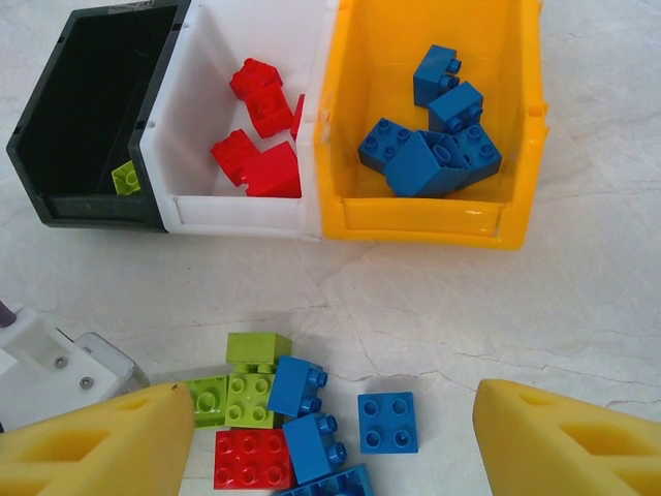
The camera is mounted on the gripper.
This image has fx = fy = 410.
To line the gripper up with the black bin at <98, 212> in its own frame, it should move 17.9 cm to the left and 4.0 cm down.
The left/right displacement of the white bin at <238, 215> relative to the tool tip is 6.2 cm to the left.
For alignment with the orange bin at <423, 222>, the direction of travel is right.
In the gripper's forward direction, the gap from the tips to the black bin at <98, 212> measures 22.4 cm.
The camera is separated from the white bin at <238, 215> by 27.6 cm.
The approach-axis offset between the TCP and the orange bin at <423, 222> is 15.7 cm.
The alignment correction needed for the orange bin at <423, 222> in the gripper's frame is 5.6 cm to the right and 2.0 cm down.
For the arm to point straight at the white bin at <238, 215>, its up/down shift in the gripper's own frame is 2.9 cm down.
